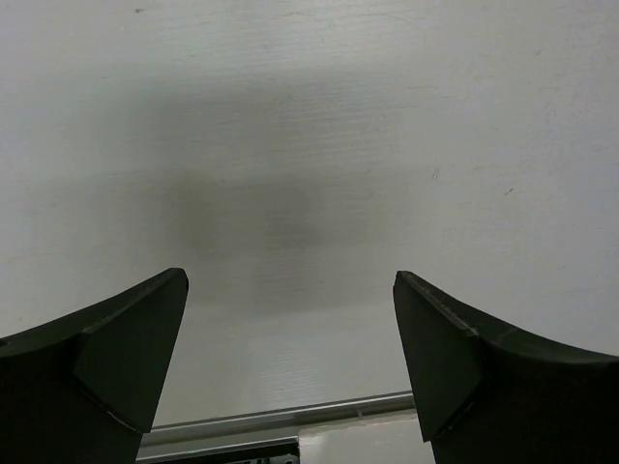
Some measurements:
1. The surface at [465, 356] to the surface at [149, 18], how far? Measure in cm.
18 cm
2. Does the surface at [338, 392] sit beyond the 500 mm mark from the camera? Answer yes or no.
No
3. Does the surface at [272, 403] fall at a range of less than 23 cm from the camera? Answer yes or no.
No
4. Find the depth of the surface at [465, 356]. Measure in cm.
8 cm
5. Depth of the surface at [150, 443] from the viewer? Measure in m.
0.32 m
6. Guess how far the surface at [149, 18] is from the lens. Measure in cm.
16 cm
